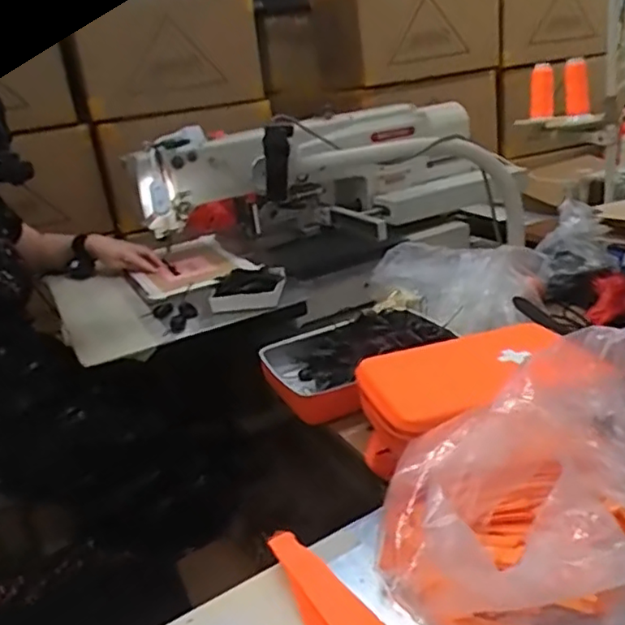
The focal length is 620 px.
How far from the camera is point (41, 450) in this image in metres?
1.198

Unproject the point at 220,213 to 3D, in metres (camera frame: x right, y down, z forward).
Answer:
(-0.258, -0.277, 1.728)

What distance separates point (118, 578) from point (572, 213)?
1.077 meters

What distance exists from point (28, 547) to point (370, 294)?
870 millimetres

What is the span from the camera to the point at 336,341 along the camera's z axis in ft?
3.124

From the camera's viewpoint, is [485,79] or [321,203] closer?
[321,203]

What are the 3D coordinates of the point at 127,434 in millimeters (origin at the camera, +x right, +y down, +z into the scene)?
(-366, 242, 1222)

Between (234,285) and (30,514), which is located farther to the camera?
(30,514)

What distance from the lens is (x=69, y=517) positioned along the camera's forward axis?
1261 mm

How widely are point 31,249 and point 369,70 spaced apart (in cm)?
128.0

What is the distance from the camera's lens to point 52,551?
1.278 meters

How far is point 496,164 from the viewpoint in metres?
1.144

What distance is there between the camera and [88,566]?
1175 mm

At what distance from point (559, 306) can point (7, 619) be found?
1.137m

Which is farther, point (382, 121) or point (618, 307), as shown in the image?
point (382, 121)

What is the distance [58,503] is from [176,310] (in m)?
0.488

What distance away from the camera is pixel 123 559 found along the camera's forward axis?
1195 millimetres

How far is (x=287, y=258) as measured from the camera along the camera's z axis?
1.386 meters

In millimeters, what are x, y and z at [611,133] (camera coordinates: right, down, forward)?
(560, -335, 1152)

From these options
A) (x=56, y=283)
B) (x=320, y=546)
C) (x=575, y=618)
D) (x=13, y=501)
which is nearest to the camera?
(x=575, y=618)

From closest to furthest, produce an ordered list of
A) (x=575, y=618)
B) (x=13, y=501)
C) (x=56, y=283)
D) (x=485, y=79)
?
(x=575, y=618) < (x=13, y=501) < (x=56, y=283) < (x=485, y=79)

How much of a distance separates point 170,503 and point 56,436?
30.4 centimetres

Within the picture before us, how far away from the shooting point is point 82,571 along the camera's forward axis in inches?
46.10
